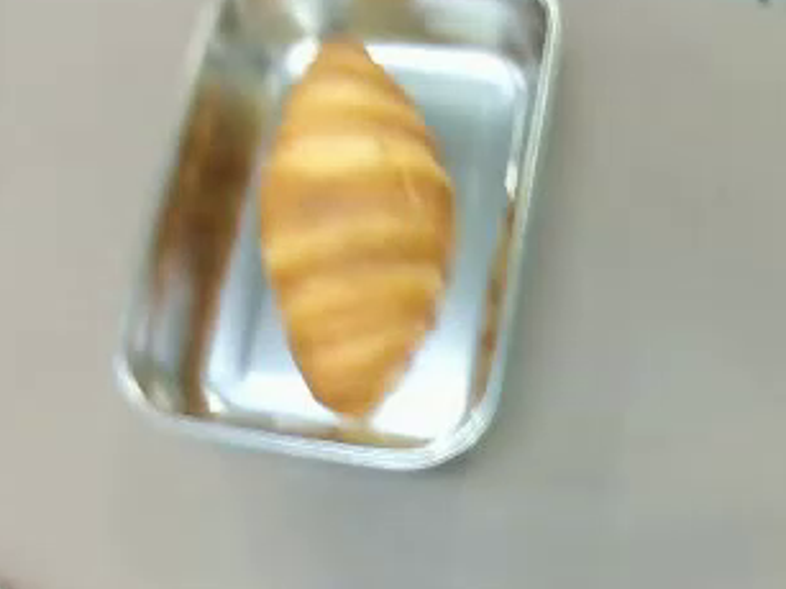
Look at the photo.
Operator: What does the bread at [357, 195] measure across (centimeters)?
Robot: About 6.6 cm.
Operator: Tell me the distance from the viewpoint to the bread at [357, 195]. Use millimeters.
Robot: About 298 mm.
